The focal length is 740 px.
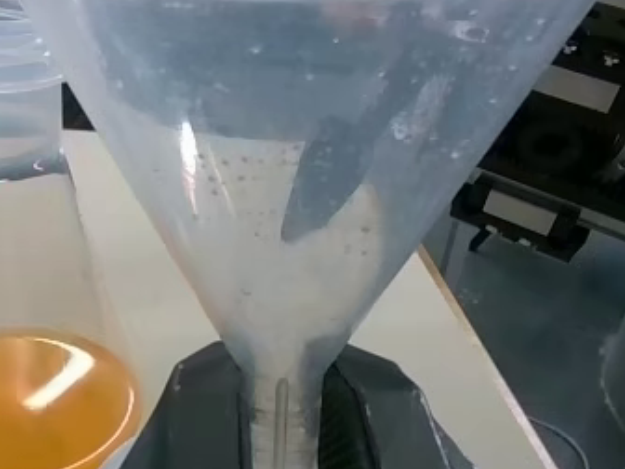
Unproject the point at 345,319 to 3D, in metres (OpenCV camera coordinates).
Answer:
(0.004, 0.010, 0.087)

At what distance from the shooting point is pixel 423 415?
0.249 ft

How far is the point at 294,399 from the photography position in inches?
3.48

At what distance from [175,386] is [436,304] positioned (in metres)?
0.343

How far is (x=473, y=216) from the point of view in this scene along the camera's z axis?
22.2 cm

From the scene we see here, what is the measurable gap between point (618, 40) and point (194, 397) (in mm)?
154

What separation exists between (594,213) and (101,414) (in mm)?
175

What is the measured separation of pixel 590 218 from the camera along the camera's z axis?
20.4 cm

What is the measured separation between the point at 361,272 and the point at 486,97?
0.023 metres

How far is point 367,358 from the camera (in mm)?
89

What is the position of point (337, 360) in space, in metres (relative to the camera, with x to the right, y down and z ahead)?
(0.003, 0.015, 0.089)

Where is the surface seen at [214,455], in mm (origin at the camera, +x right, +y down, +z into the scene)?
(-9, 21, 66)

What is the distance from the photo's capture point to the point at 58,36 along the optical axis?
8.1 centimetres

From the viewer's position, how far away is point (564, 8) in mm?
81

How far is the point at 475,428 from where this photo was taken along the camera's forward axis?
32.1 cm

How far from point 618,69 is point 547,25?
12.1 centimetres

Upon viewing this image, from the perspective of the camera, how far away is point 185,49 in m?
0.076
